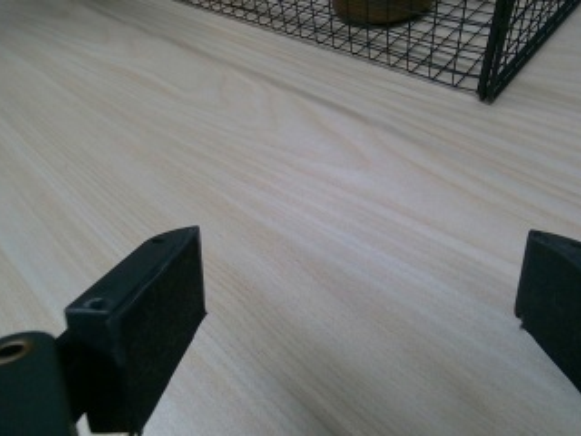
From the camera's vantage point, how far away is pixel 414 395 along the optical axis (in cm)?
11.7

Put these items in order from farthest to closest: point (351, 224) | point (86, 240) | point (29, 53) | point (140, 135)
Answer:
point (29, 53), point (140, 135), point (86, 240), point (351, 224)

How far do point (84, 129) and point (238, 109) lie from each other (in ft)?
0.301

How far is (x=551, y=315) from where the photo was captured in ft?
0.249

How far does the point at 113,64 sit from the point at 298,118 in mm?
156

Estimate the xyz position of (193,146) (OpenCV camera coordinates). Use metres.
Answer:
(-0.050, -0.037, 0.210)

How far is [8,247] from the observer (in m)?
0.189

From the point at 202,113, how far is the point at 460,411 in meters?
0.190

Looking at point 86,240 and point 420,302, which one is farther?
point 86,240

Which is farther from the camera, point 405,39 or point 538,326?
point 405,39

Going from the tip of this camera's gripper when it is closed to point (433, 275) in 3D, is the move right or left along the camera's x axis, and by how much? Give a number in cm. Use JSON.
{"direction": "right", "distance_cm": 3.4}

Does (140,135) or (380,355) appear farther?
(140,135)

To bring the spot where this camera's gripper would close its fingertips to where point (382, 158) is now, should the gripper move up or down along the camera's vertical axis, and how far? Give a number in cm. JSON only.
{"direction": "up", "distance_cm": 3.4}

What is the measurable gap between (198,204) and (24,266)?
79 mm

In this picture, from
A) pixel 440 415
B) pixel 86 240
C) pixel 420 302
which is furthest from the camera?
pixel 86 240

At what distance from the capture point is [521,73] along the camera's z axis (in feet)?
0.647

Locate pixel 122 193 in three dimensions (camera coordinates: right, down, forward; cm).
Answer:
(-8.1, -1.2, 19.7)

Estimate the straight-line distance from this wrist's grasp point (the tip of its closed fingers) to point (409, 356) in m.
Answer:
0.045

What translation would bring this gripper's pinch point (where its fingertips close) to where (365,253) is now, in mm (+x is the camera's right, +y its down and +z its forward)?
(12, 7, 39)

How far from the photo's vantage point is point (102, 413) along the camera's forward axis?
69 millimetres

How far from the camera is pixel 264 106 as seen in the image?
220 mm

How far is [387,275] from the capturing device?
0.143 m

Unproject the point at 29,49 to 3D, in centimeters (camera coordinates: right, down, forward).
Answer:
(-20.0, -13.0, 31.9)

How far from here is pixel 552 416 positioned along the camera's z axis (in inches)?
4.14

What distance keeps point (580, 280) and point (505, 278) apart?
0.228ft

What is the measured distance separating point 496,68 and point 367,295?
12.2 centimetres

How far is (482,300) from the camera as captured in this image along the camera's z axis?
0.129 m
